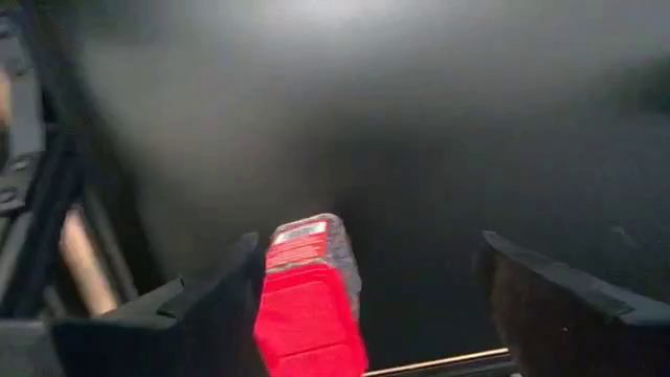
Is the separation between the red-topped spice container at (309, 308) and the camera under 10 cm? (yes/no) No
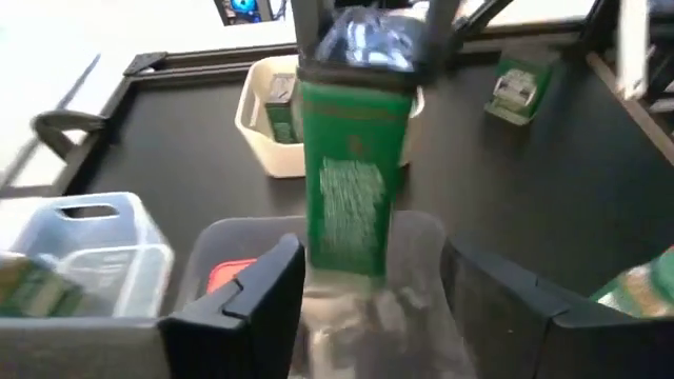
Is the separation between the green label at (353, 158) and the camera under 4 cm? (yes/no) No
